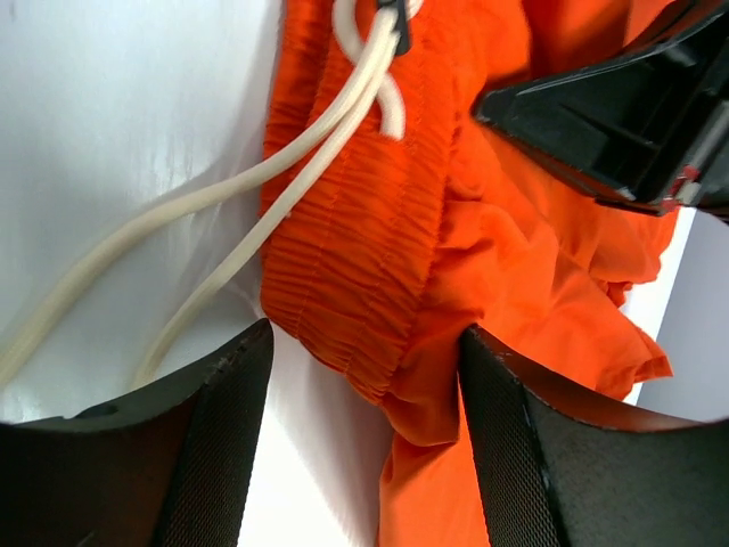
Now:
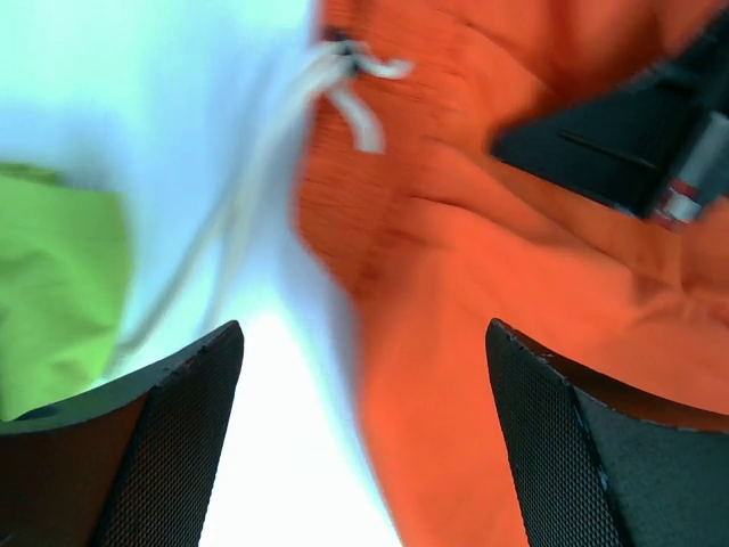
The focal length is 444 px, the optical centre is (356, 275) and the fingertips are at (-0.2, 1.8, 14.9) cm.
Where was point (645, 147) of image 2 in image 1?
[643, 125]
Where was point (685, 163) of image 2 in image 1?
[698, 149]
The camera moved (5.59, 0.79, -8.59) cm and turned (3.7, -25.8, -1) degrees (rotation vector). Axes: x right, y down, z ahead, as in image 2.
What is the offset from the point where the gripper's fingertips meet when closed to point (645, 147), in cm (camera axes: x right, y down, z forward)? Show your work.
Same point in image 1: (643, 125)
Lens distortion: small
With the camera's turn undone = (643, 125) rotated by (-3.7, 25.8, 1) degrees = (1072, 87)
Parallax in x = 1072 - 645 = 427 px
Pixels from centre = 1072 - 356 = 716 px
Depth = (focal length * move right - pixels from centre * move ahead) / parallax = (444 * 5.59 - 716 * (-8.59)) / 427 = (2481.96 - (-6150.44)) / 427 = 8632.4 / 427 = 20.2 cm
Right of the camera: about 13.5 cm
Down from the camera: about -5.9 cm
Offset = (right, down, depth) - fingertips = (13.5, -5.9, 20.2) - (-0.2, 1.8, 14.9) = (13.7, -7.7, 5.3) cm
Between the fingers? no
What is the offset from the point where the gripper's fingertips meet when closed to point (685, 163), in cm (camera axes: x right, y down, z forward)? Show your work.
Same point in image 1: (698, 149)
Lens distortion: small
With the camera's turn undone = (698, 149) rotated by (-3.7, 25.8, 1) degrees = (1227, 110)
Parallax in x = 1227 - 685 = 542 px
Pixels from centre = 1227 - 356 = 871 px
Depth = (focal length * move right - pixels from centre * move ahead) / parallax = (444 * 5.59 - 871 * (-8.59)) / 542 = (2481.96 - (-7481.89)) / 542 = 9963.85 / 542 = 18.4 cm
Right of the camera: about 14.0 cm
Down from the camera: about -4.7 cm
Offset = (right, down, depth) - fingertips = (14.0, -4.7, 18.4) - (-0.2, 1.8, 14.9) = (14.2, -6.5, 3.5) cm
Between the fingers? no
